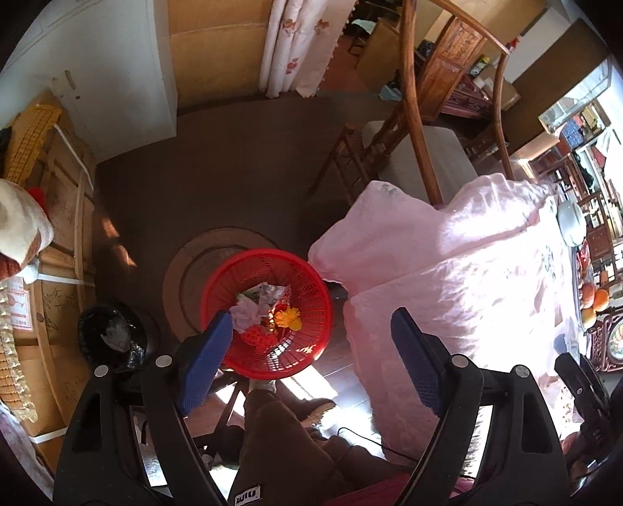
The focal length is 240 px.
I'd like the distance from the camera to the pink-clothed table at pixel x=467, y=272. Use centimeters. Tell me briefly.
The camera is separated from the pink-clothed table at pixel x=467, y=272 by 21.9 centimeters.
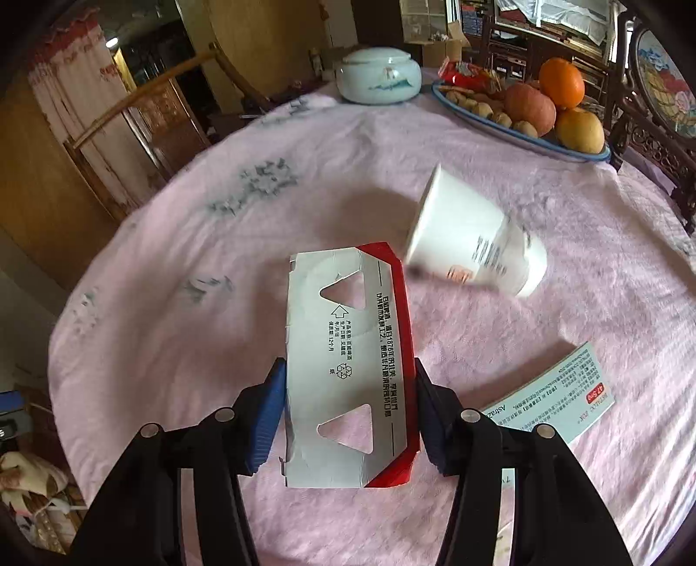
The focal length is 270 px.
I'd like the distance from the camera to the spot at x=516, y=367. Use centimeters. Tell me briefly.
The camera is separated from the spot at x=516, y=367 by 12.9 centimeters.
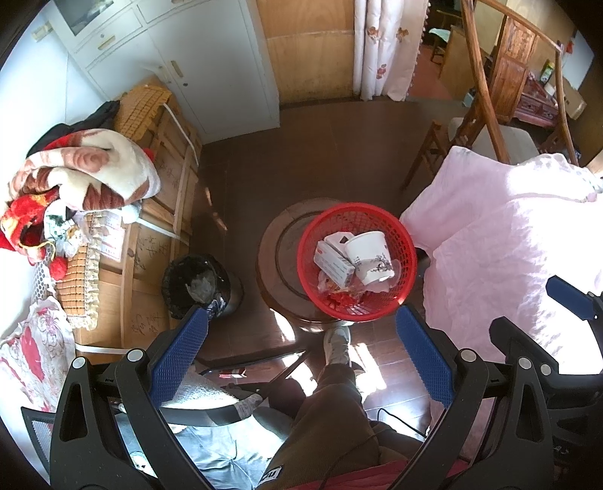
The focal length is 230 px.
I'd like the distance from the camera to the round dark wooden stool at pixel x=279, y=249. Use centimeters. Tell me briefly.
The camera is separated from the round dark wooden stool at pixel x=279, y=249 by 59.3 centimeters.
